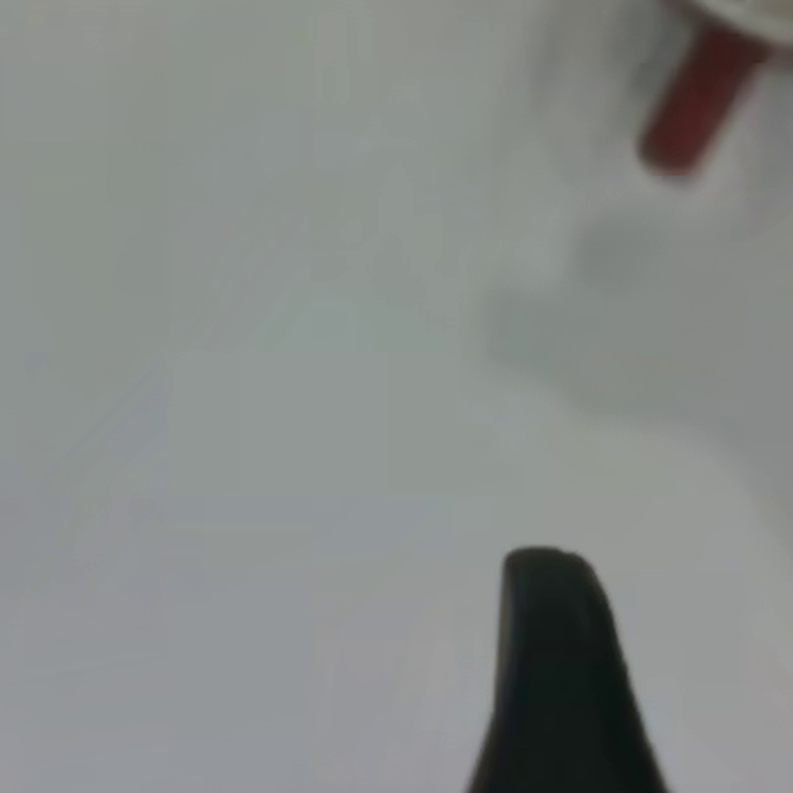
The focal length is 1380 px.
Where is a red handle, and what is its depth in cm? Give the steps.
Position in the image: (710, 79)
Edges: (671, 84), (725, 117)
Span in the image = sqrt((725 - 671)^2 + (117 - 84)^2) = 63 px
Actual span ≈ 1.6 cm
Distance from the camera = focal length * actual span / span in the image = 1380 * 1.6 / 63 = 35.0 cm
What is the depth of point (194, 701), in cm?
46.3
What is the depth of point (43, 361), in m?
0.457
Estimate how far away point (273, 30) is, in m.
0.415
